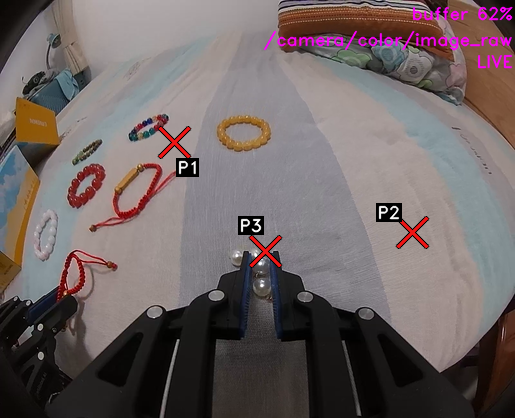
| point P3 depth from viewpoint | 13.9 cm. |
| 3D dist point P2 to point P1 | 27.7 cm. |
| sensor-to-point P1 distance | 21.8 cm. |
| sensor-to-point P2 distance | 14.1 cm. |
